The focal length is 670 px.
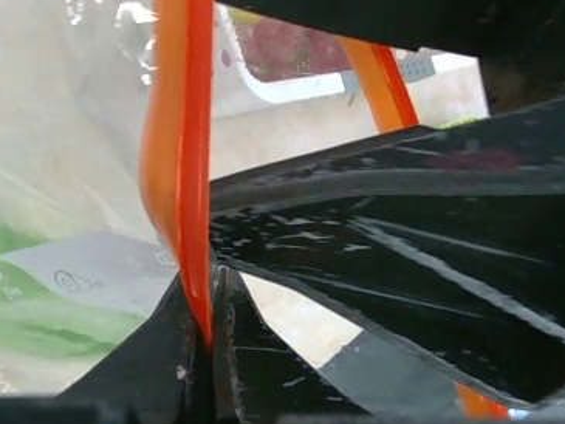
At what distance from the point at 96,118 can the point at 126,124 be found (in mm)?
17

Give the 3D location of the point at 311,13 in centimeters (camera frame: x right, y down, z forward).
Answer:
(0.8, -5.3, 17.9)

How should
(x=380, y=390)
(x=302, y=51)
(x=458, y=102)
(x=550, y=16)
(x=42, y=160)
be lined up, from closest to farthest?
(x=550, y=16)
(x=42, y=160)
(x=302, y=51)
(x=380, y=390)
(x=458, y=102)

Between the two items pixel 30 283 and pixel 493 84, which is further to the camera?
pixel 30 283

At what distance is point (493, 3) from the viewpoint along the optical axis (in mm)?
178

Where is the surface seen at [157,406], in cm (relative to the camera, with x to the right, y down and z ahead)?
(-1.4, 2.2, 7.5)

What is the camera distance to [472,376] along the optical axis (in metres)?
0.133

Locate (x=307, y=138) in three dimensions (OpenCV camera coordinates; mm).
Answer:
(15, -49, 448)

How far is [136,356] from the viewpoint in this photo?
92 mm

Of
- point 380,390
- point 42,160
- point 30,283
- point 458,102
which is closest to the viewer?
point 30,283

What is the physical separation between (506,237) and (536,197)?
11mm

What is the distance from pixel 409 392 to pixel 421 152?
1.234 feet

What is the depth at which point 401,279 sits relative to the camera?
5.13 inches

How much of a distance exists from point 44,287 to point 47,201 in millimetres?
44

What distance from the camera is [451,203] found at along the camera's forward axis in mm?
113

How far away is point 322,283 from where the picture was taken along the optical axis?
133 mm

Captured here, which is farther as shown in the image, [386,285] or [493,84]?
[493,84]

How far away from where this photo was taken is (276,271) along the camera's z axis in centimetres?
13.2

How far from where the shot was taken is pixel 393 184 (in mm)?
109

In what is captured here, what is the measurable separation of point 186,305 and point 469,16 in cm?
11.5

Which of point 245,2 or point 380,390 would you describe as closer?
point 245,2

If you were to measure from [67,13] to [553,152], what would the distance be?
319 mm

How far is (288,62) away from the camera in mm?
402
